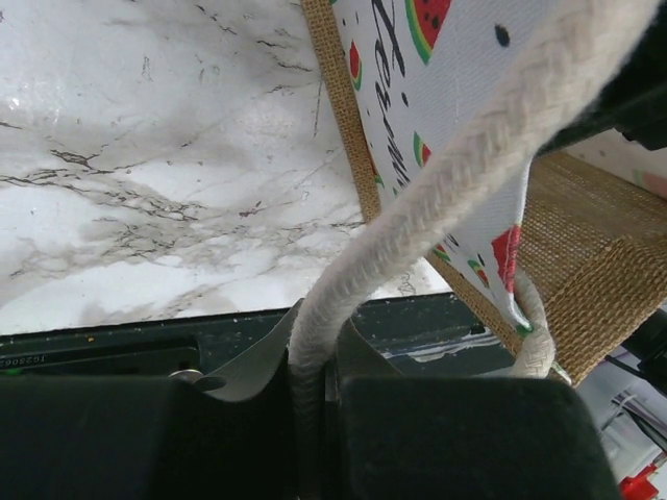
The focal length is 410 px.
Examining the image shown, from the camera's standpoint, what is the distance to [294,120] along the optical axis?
21.4cm

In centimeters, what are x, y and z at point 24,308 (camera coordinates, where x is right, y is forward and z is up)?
(-16.4, 21.1, -2.8)

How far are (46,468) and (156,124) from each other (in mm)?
187

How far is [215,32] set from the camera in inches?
6.98

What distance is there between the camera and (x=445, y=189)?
62 mm

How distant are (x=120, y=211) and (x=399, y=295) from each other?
0.21 meters

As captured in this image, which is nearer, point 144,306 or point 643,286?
point 643,286

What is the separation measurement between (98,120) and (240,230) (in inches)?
3.53

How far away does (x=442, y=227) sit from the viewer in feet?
0.21

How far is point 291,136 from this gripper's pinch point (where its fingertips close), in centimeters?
10.9

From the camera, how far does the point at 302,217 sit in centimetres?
25.1

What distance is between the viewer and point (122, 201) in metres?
0.20

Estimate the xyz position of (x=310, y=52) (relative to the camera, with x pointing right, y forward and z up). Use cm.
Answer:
(-1.3, 19.8, 9.9)

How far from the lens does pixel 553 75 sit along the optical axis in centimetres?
5.0

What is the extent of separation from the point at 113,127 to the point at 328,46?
0.11m

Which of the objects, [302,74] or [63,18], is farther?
[302,74]

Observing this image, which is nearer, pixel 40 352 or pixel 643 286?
pixel 643 286

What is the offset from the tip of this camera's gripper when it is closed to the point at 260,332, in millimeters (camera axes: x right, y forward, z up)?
(-48, 142, -36)

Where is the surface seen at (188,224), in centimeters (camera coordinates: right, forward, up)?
(-8.1, 22.3, 1.7)

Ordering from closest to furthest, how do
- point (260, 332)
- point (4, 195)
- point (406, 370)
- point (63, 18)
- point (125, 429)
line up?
point (125, 429), point (63, 18), point (4, 195), point (260, 332), point (406, 370)

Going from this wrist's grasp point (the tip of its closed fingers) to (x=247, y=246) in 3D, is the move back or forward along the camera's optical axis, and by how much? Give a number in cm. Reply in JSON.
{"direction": "forward", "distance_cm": 9.7}

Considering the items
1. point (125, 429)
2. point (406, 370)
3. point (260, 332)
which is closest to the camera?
point (125, 429)

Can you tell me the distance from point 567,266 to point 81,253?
0.760 feet

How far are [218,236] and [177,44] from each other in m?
0.10

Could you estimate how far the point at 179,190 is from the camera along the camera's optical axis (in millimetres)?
210

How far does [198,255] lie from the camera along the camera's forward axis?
0.773 feet

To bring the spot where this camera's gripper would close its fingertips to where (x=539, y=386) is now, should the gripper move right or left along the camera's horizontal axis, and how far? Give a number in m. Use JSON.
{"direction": "right", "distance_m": 0.024}
